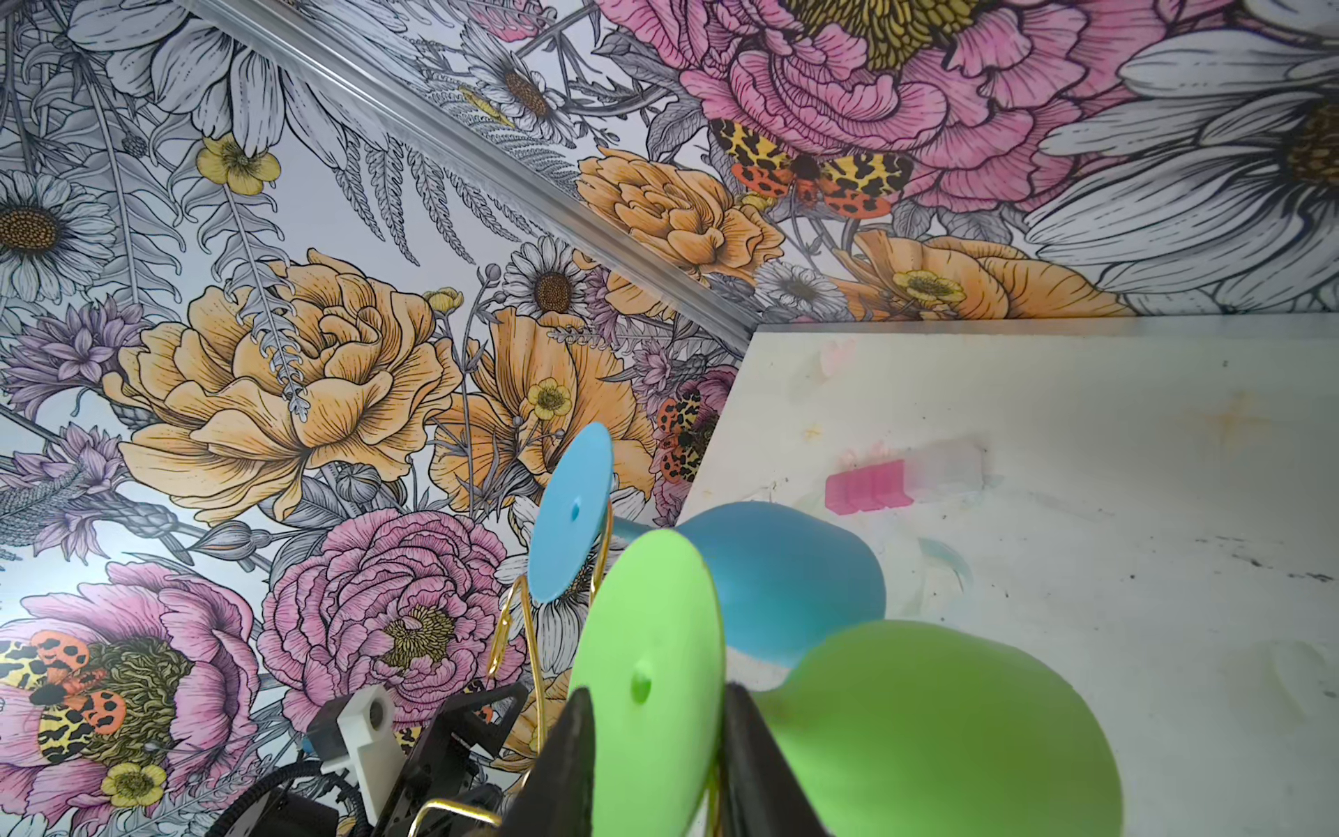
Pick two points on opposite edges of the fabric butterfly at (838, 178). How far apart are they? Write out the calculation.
Real span ~ 13.8 cm
Endpoints: (733, 158), (899, 191)
Span in pixels = sqrt((899 - 733)**2 + (191 - 158)**2) = 169 px
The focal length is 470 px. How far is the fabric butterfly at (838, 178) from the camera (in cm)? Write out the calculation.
Depth = focal length * real span / span in pixels = 470 * 13.8 / 169 = 38.4 cm
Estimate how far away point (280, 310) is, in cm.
54.7
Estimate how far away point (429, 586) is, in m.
0.68
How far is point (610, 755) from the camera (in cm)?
10.2
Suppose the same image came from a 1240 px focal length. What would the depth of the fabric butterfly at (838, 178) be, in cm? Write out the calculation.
Depth = focal length * real span / span in pixels = 1240 * 13.8 / 169 = 101.3 cm
